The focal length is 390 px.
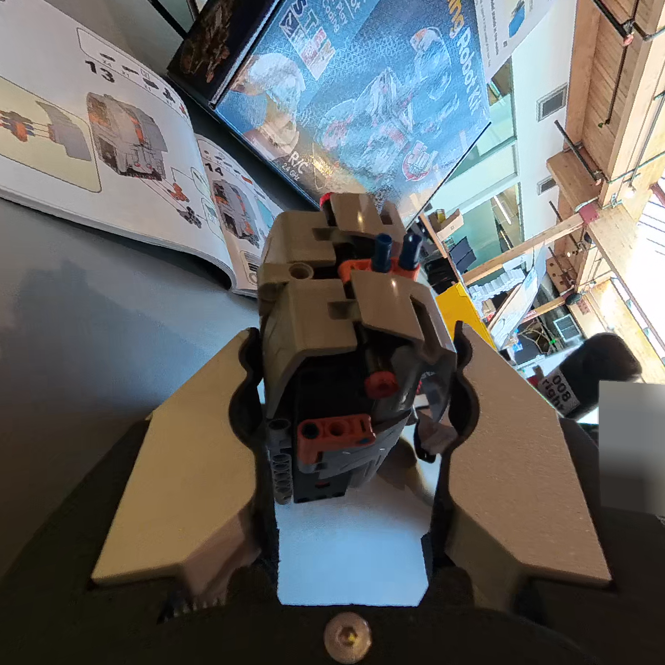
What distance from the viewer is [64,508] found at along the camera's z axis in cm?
7.2

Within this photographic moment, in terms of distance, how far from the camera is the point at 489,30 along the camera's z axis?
1.650 ft

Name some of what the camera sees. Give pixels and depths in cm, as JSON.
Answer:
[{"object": "wooden beams", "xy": [602, 45], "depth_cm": 475.0}]

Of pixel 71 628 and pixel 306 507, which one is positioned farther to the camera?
pixel 306 507

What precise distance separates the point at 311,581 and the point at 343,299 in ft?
0.45

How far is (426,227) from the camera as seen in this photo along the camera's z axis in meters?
3.02

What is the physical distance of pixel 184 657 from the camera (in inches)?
1.84

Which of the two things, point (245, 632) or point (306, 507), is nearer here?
point (245, 632)

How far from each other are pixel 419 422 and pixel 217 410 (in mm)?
276

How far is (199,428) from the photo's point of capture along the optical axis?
0.09 metres

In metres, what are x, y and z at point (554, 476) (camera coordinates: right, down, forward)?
(0.043, 0.028, 0.071)

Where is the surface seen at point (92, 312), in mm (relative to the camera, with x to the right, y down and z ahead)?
(-83, -6, 147)

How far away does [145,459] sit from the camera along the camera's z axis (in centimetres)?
8.2

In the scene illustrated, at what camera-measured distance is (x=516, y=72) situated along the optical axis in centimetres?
497.3

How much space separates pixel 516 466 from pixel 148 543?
6.8 cm

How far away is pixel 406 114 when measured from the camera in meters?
0.39

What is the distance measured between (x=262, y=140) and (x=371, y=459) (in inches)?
10.58
